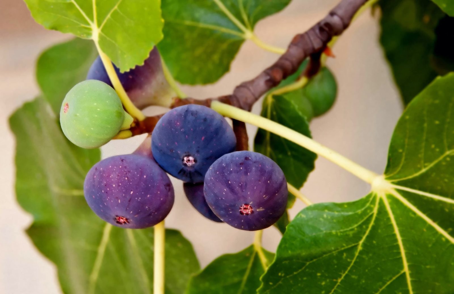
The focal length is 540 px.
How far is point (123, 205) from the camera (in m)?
0.26
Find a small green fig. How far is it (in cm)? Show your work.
Position in the image: (92, 114)
Edge pixels: (73, 143), (110, 87)
Apparent size = sqrt((110 - 73)**2 + (143 - 87)**2) = 67 px
Actual size ~ 3.2 cm
Distance from the camera = focal length * actual size / apparent size = 540 * 3.2 / 67 = 25.8 cm
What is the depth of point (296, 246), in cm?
27.7
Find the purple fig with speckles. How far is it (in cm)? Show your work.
Position in the image: (129, 191)
Edge pixels: (85, 181), (172, 201)
Apparent size = sqrt((172 - 85)**2 + (201 - 181)**2) = 89 px
Actual size ~ 4.3 cm
Distance from the camera = focal length * actual size / apparent size = 540 * 4.3 / 89 = 26.1 cm
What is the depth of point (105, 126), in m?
0.26
